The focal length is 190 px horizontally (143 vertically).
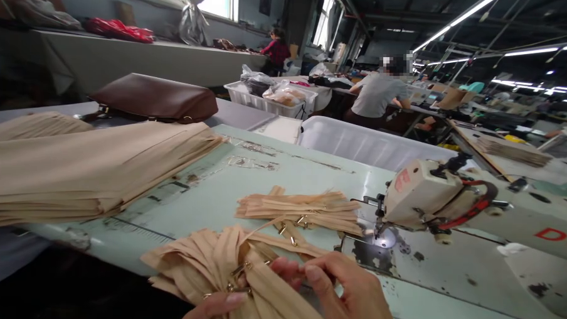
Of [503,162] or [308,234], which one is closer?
[308,234]

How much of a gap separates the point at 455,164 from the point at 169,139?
1.843 feet

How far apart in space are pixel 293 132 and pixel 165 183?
0.542 meters

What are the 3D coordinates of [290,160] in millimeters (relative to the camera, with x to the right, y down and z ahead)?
(24, 2, 565)

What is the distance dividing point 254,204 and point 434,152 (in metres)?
1.268

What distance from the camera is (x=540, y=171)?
98.2cm

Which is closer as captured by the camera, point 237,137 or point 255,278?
point 255,278

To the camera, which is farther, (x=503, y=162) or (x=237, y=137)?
(x=503, y=162)

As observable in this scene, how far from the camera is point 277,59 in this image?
3.827m

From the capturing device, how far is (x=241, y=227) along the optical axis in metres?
0.327

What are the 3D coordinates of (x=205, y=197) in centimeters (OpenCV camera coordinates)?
(-14.9, 9.9, 40.2)

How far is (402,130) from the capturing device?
88.49 inches

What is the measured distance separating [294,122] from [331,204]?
0.627 m

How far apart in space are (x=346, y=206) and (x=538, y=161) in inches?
56.61

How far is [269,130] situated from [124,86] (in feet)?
1.636

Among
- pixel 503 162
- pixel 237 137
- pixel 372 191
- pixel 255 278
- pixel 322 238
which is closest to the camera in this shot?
pixel 255 278

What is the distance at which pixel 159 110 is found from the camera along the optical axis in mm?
675

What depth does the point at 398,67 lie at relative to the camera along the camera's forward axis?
1505mm

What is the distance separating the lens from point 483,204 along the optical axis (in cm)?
17.4

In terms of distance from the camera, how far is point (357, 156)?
1.238m

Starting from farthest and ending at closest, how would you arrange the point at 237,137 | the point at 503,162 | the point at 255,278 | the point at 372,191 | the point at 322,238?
1. the point at 503,162
2. the point at 237,137
3. the point at 372,191
4. the point at 322,238
5. the point at 255,278

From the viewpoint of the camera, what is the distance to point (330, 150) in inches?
49.53

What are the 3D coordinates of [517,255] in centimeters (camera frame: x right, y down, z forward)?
(46.4, 25.4, 33.1)
